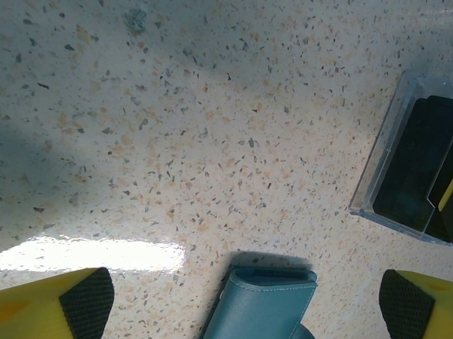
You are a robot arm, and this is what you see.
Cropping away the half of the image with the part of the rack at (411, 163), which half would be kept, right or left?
Left.
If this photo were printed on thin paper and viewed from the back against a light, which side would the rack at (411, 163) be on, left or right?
Left.
